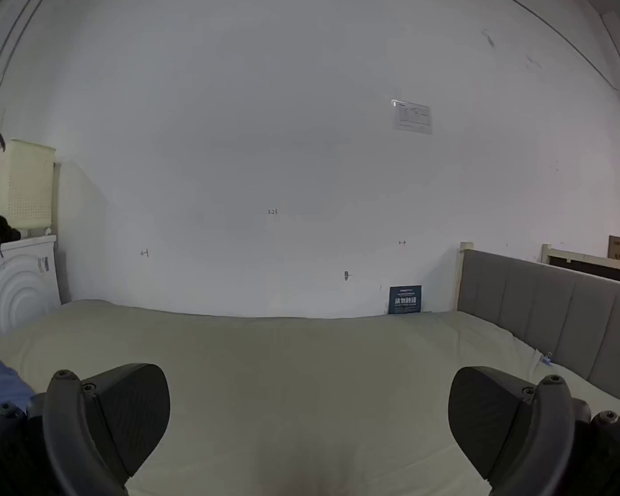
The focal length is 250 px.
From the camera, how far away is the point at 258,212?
3.607ft

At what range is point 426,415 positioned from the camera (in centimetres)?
45.5

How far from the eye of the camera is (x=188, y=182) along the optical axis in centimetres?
106.5

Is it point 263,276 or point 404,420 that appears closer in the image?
point 404,420

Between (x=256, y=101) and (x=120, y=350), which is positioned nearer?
(x=120, y=350)

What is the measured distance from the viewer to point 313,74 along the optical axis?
1.04m

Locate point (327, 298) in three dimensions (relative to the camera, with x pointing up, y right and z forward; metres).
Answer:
(-0.236, 0.082, 1.159)

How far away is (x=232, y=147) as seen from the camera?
1.06 metres

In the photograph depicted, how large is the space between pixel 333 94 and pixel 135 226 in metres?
1.17

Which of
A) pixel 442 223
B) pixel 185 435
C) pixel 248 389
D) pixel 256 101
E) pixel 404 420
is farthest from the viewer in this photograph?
pixel 442 223

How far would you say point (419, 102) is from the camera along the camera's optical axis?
1.09m

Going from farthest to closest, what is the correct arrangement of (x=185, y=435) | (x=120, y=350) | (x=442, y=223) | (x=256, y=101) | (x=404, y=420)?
(x=442, y=223), (x=256, y=101), (x=120, y=350), (x=404, y=420), (x=185, y=435)

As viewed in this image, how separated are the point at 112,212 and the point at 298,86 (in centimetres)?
114.7

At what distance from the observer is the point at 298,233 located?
1120 millimetres

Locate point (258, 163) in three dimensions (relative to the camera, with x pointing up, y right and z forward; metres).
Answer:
(0.377, -0.234, 1.077)

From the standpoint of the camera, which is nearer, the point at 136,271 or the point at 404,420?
the point at 404,420

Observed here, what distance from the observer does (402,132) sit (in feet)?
3.61

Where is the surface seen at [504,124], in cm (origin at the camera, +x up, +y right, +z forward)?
(75.9, 120.4, 112.4)

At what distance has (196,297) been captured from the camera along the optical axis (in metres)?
1.12

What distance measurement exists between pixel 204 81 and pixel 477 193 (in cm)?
154.9

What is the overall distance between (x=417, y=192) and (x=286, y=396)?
1.04 meters

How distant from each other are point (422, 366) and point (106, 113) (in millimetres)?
1901

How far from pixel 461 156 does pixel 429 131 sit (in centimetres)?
22.6
